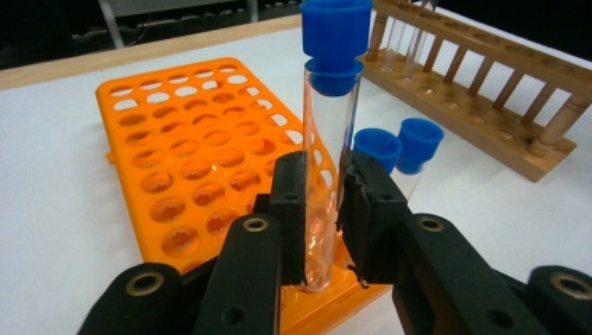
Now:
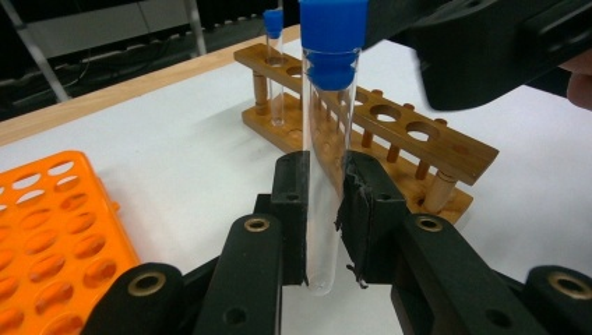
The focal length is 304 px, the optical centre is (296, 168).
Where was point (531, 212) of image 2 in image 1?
out of view
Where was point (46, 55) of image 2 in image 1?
[115, 13]
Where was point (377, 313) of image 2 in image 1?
[496, 215]
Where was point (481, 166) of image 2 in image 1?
out of view
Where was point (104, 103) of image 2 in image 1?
[213, 42]
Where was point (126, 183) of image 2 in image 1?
hidden
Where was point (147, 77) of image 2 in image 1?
[247, 26]
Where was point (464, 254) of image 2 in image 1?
on the gripper
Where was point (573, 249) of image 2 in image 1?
out of view
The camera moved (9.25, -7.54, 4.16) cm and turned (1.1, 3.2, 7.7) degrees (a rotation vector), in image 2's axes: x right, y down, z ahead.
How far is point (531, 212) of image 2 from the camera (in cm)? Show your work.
Same point in image 1: out of view, so can't triangulate
Depth by eye ≈ 26.3 cm
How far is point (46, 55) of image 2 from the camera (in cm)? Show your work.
Same point in image 1: (115, 13)
Lens distortion: small
Corrected for the turn = (115, 13) rotated by (-1.1, -3.2, -7.7) degrees = (73, 42)
Parallax in x = 73 − 46 = 27 px
Pixels from centre = 73 − 296 = -223 px
Depth = (focal length × move right − pixels from centre × move ahead) / parallax = (304 × 9.25 − (-223) × 4.16) / 27 = (2812 − (-927.68)) / 27 = 3739.68 / 27 = 138.5 cm
